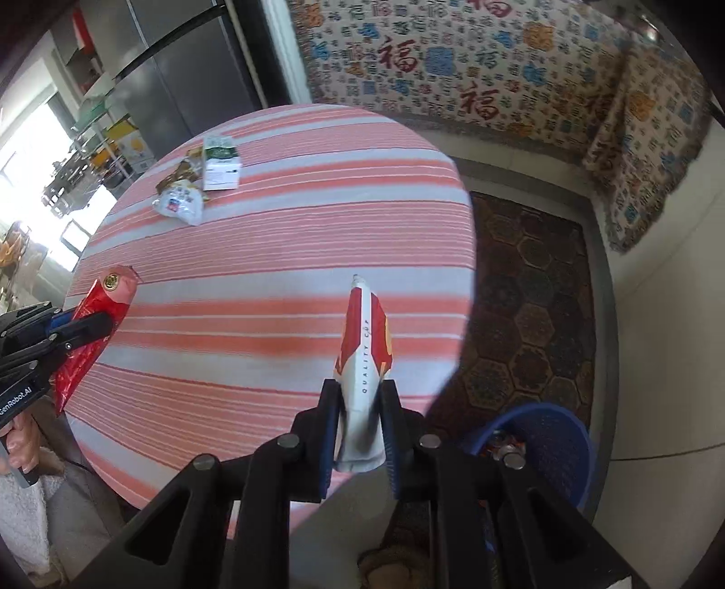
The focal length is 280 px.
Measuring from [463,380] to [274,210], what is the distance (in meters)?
0.556

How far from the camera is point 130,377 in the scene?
0.225 meters

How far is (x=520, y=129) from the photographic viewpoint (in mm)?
618

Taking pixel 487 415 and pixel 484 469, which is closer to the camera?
pixel 484 469

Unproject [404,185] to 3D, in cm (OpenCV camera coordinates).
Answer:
(5.4, -14.1, 28.7)

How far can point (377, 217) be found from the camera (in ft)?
0.888

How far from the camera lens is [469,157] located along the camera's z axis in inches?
31.93

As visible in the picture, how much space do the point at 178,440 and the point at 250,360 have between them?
105mm

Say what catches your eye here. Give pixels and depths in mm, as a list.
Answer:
- blue basket [552,435]: 401 mm
- flattened paper cup [364,362]: 119 mm
- desk [281,281]: 250 mm

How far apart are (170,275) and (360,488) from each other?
57.3 cm

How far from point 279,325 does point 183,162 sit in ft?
1.108

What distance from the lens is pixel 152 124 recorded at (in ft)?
2.714

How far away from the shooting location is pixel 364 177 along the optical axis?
0.979ft

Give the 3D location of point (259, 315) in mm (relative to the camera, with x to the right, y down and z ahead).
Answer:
(-85, 3, 239)

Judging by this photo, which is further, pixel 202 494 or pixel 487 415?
pixel 487 415

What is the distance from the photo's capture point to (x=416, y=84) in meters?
0.604

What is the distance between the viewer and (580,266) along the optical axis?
0.702m

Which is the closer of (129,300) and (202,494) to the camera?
(202,494)
